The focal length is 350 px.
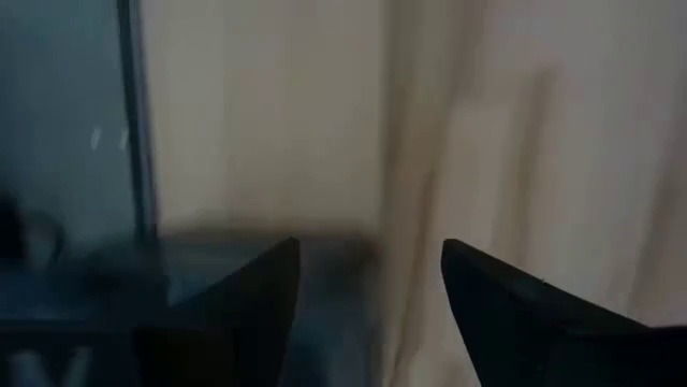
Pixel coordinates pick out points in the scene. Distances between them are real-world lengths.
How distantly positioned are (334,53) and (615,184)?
21.0cm

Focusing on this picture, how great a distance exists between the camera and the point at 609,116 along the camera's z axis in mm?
224

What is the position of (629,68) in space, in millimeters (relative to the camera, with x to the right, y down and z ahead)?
(179, -81, 217)

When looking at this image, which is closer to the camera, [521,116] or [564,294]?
[564,294]

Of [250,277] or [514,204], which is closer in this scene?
[250,277]

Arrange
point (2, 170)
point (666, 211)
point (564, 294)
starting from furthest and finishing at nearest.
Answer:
point (2, 170) > point (666, 211) > point (564, 294)

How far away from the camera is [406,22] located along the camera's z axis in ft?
0.84

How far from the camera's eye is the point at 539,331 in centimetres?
6.3

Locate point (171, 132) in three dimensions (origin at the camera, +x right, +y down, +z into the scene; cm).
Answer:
(-15.1, -5.6, 29.8)

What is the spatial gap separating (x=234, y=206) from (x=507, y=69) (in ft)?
0.76

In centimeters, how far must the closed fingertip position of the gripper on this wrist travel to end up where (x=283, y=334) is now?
3.7

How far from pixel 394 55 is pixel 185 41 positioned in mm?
168

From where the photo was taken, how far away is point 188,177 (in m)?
0.30

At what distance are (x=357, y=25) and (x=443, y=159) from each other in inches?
4.46

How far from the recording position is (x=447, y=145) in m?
0.26

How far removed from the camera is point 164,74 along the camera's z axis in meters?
0.29

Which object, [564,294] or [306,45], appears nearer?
[564,294]

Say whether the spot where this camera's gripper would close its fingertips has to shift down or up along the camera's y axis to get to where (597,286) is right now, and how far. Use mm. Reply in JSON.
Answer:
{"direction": "down", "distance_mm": 44}

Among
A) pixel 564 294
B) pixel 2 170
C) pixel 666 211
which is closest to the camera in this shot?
pixel 564 294

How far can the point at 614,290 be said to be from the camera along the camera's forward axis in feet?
0.79

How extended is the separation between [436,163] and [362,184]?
0.198 ft

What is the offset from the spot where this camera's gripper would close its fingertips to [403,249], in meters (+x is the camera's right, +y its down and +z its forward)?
(0.036, 0.024, 0.175)

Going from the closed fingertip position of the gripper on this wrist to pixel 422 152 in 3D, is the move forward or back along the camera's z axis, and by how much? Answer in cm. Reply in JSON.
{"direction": "forward", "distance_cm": 15.8}

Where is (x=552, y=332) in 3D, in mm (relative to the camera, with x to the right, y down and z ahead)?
(36, 24, 60)

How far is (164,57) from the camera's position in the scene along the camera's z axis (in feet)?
0.94

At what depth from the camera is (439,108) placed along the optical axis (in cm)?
25.8

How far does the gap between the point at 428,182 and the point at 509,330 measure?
0.20 m
